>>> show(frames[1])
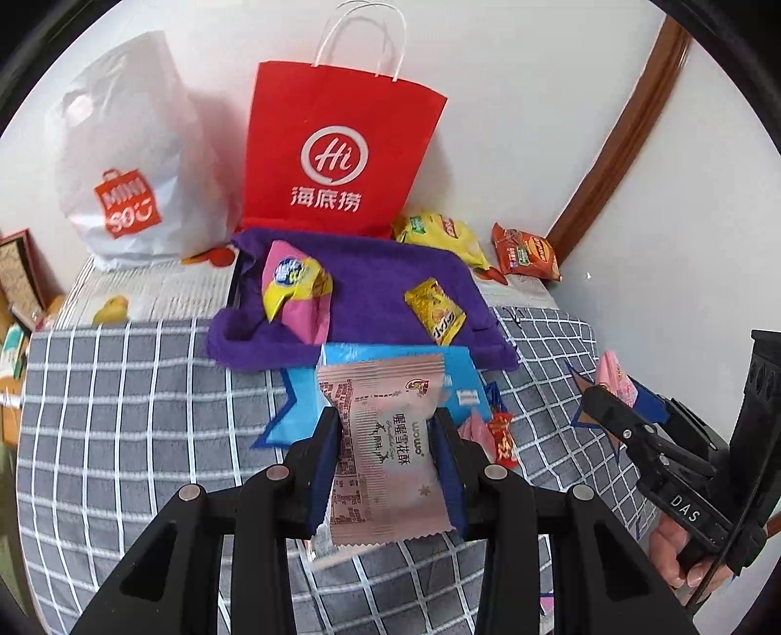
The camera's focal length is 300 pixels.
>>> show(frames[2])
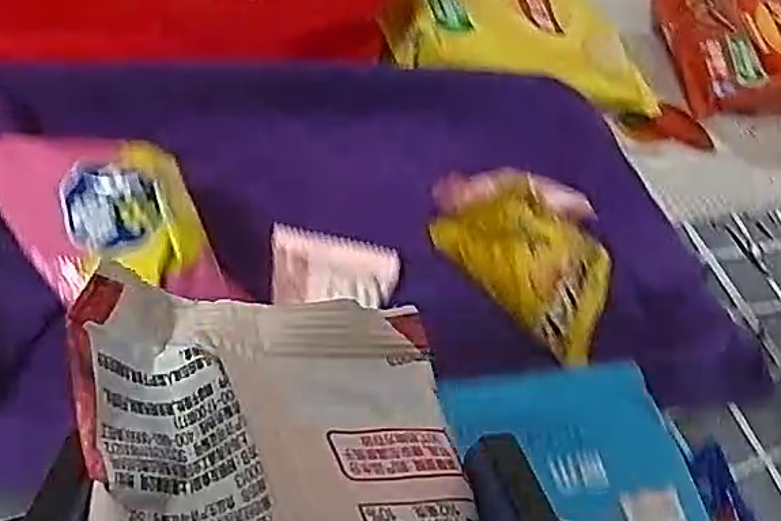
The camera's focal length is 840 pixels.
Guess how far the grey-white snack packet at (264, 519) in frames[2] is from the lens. About 10.0 cm.
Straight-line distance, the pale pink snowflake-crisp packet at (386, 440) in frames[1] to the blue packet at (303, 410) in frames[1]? I'd say 19.1 cm.
